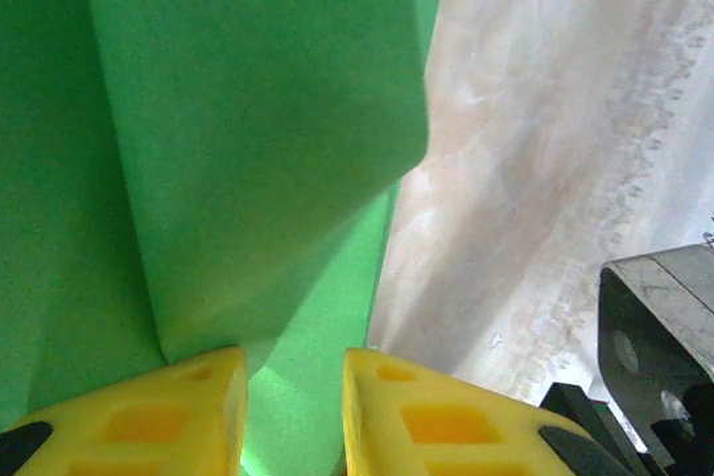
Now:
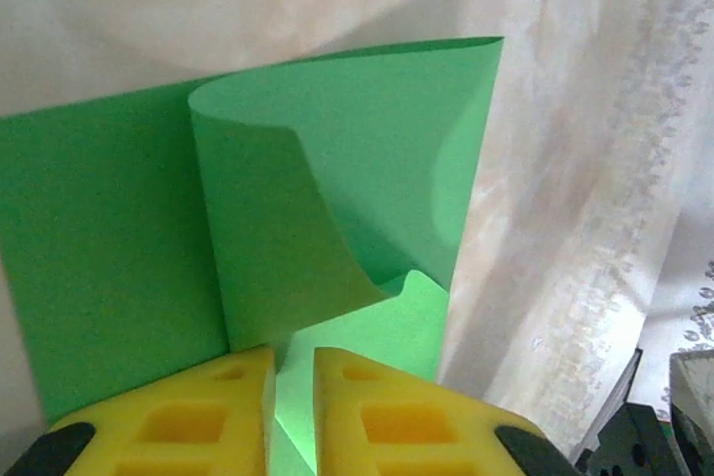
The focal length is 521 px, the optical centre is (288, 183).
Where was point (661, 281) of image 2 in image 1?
hidden
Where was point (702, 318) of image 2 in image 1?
hidden
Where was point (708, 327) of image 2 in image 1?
hidden
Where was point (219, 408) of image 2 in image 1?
on the gripper
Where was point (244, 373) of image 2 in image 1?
on the gripper
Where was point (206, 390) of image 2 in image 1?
on the gripper
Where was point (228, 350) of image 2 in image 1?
on the gripper
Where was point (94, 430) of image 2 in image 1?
on the gripper
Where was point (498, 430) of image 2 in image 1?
on the gripper
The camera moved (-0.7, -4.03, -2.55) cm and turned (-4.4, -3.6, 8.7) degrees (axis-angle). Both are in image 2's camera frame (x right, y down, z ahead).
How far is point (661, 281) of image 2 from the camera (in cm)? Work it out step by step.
In image 1: hidden, so can't triangulate
Depth ≈ 63.5 cm
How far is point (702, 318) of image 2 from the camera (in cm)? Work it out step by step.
In image 1: hidden, so can't triangulate
Depth ≈ 61.4 cm
